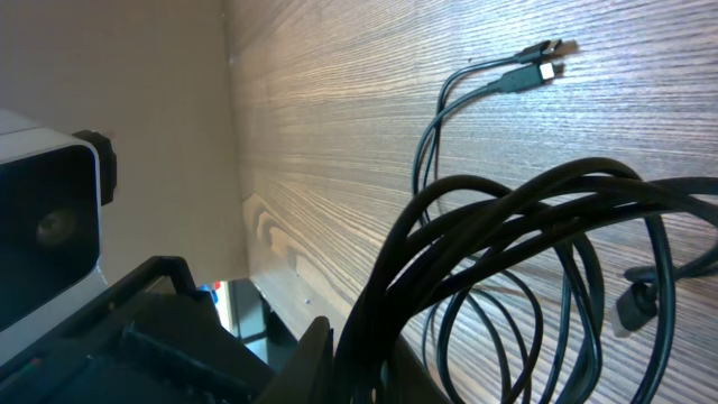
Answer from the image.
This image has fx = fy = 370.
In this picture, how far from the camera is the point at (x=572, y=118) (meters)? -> The depth is 0.191 meters.
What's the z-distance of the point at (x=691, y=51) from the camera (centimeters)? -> Around 14.8 centimeters.
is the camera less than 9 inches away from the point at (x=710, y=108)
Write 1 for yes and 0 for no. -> 1
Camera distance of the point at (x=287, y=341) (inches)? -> I'd estimate 83.8 inches.
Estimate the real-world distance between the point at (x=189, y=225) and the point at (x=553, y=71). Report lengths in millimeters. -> Around 783 millimeters.
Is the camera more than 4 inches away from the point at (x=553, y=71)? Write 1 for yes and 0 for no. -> 1
